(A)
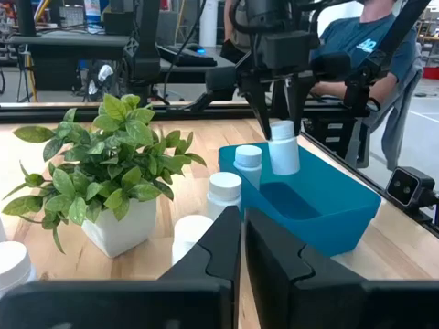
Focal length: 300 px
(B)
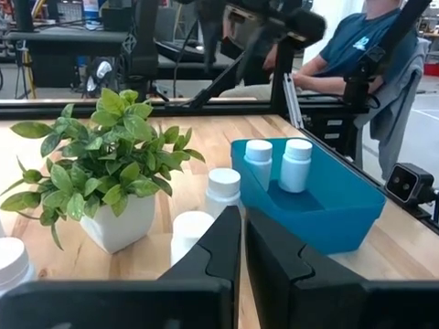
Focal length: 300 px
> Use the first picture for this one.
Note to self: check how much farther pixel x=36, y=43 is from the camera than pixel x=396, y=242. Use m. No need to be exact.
Roughly 0.61m
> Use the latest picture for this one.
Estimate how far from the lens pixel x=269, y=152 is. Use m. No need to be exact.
Roughly 0.42m
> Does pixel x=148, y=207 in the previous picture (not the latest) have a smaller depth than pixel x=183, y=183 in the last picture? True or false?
True
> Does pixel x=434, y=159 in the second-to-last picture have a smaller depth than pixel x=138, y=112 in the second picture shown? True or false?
False
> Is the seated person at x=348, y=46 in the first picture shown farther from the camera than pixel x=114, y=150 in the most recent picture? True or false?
True
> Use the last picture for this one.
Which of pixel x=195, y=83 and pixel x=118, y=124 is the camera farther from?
Pixel x=195, y=83
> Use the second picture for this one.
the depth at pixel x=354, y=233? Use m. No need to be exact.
Roughly 0.32m
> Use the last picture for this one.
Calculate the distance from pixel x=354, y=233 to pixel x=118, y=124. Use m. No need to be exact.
Roughly 0.26m
